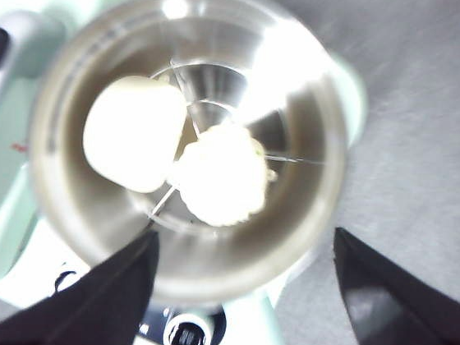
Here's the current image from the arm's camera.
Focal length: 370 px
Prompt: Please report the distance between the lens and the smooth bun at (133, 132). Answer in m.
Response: Close to 0.187 m.

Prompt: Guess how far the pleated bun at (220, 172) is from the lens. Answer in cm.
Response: Around 20.2 cm.

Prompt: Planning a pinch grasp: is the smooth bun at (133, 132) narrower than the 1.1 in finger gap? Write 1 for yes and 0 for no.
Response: 0

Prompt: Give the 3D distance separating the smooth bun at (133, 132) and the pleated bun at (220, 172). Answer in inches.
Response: That's roughly 2.0 in.

